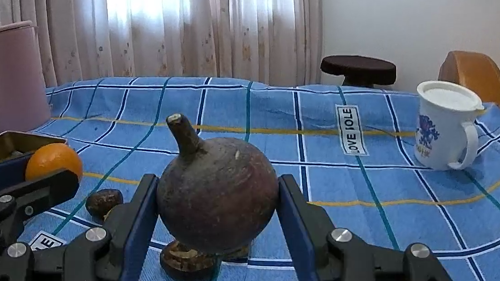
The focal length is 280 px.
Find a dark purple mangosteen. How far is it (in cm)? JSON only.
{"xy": [216, 207], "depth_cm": 9.2}
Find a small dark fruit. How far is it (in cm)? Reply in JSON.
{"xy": [104, 200], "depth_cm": 23.9}
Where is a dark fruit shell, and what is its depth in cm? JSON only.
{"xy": [186, 258], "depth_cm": 17.8}
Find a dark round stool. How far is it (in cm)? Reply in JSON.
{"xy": [358, 69], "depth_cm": 176.5}
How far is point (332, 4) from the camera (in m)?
2.269
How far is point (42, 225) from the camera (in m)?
0.223
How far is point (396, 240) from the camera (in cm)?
18.4
